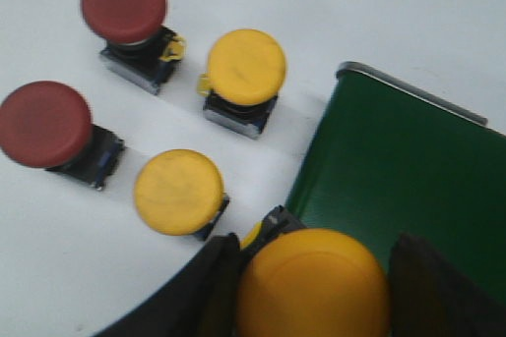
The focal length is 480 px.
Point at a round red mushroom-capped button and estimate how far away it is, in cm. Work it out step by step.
Position in the image: (44, 114)
Endpoints: (46, 81), (46, 167)
Size in the image = 167 − 81 = 86 px
Physical size ≈ 3.8 cm
Distance from the camera = focal length × physical size ÷ size in the image = 480 × 3.8 ÷ 86 = 21.2 cm
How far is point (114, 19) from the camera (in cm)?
22.1
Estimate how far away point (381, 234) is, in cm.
23.0
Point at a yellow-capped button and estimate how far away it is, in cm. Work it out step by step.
Position in the image: (178, 191)
Endpoints: (134, 192), (222, 192)
Size in the image = 222 − 134 = 88 px
Physical size ≈ 3.7 cm
Distance from the camera = focal length × physical size ÷ size in the image = 480 × 3.7 ÷ 88 = 20.2 cm
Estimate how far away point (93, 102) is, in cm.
28.6
